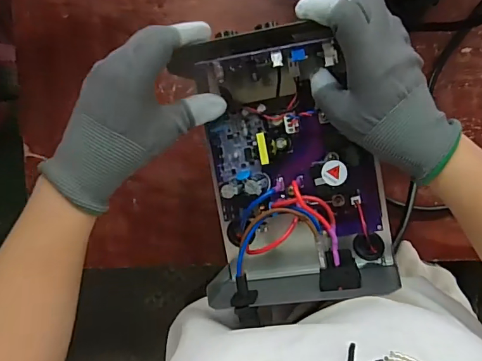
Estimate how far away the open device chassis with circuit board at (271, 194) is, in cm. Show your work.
Edges: (256, 28), (306, 304)
Actual size: about 23.4 cm
Size in the image = sqrt((306 - 256)^2 + (304 - 28)^2) = 280 px
Focal length: about 430 px
Depth = focal length * actual size / size in the image = 430 * 23.4 / 280 = 35.9 cm
